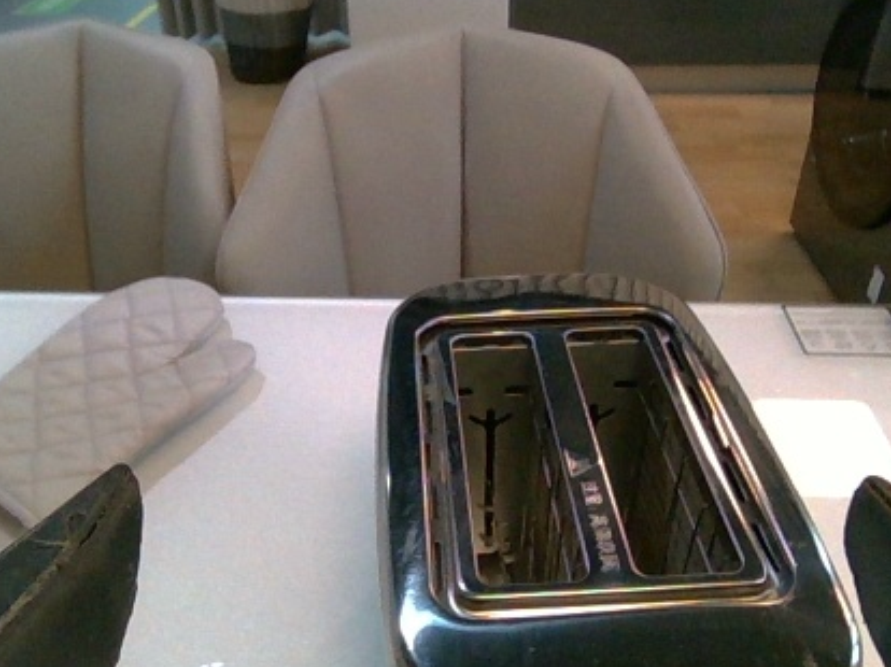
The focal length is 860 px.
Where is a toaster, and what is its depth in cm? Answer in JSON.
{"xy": [605, 633], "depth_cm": 26.8}
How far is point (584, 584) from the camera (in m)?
0.285
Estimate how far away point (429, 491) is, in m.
0.319
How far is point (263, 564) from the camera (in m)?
0.534
